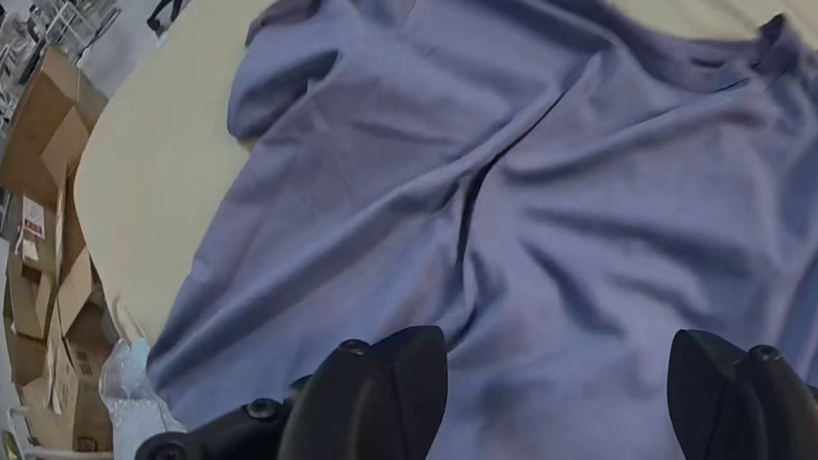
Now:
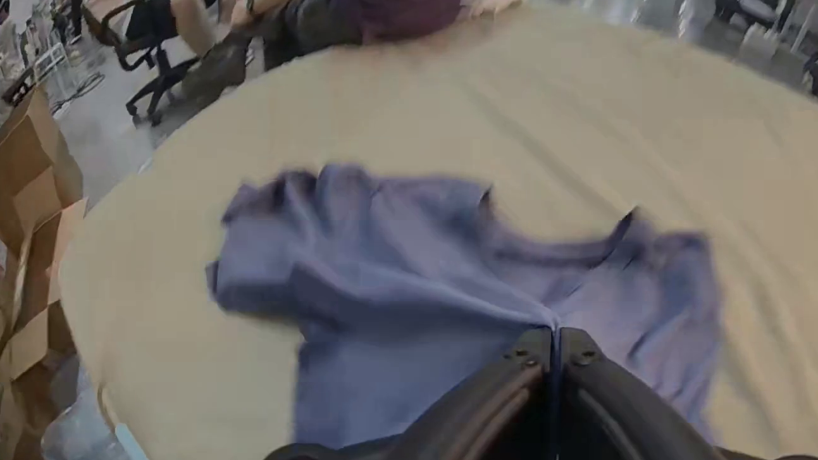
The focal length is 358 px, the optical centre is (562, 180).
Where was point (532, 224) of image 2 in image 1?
[658, 19]
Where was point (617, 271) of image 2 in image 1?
[770, 79]
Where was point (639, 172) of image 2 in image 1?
out of view
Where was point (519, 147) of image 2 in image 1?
out of view
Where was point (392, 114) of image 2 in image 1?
out of view
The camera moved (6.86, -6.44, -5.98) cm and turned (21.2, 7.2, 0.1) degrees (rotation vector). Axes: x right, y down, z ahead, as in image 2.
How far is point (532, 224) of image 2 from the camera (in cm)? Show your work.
Same point in image 1: (658, 19)
Lens distortion: too large to triangulate
Depth by eye ≈ 34.6 cm
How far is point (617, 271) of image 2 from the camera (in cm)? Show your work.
Same point in image 1: (770, 79)
Lens distortion: too large to triangulate
Depth by eye ≈ 30.8 cm
